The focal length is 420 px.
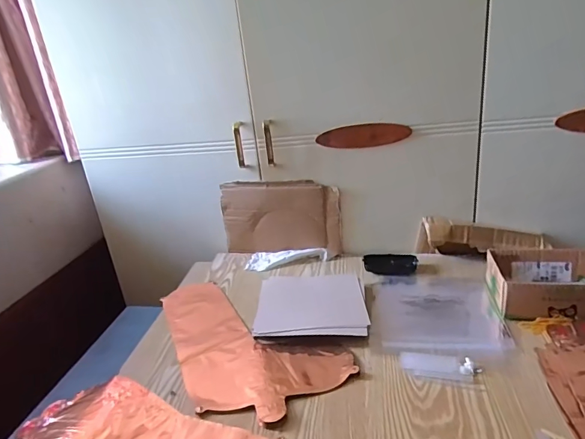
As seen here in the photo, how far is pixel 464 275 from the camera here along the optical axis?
880 mm

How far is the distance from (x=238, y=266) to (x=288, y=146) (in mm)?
306

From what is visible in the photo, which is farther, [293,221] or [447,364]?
[293,221]

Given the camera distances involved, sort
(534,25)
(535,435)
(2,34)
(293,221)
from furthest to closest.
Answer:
1. (2,34)
2. (293,221)
3. (534,25)
4. (535,435)

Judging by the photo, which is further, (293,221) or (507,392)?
(293,221)

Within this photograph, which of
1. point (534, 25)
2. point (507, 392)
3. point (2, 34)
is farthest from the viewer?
point (2, 34)

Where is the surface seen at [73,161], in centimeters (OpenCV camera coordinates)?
(-64.0, -16.9, 119.4)

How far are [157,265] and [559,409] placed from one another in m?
1.077

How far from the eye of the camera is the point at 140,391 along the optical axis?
2.111ft

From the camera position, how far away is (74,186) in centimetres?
122.3

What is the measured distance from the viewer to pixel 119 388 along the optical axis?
26.12 inches

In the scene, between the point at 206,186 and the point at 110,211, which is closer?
the point at 110,211

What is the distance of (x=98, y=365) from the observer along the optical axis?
76.6cm

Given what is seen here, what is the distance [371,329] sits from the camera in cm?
72.4

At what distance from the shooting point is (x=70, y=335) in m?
1.233

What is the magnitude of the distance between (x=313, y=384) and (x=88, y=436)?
32.5 centimetres

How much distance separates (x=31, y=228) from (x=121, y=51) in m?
0.536

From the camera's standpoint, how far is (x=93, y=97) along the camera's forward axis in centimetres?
107.0

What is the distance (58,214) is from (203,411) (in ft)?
2.811

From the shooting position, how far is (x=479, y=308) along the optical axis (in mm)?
769

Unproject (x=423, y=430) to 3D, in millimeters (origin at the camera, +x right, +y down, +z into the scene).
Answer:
(167, 270, 535)

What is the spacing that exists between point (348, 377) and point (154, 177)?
0.865m

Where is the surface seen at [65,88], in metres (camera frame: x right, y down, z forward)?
(-0.571, -0.329, 1.029)
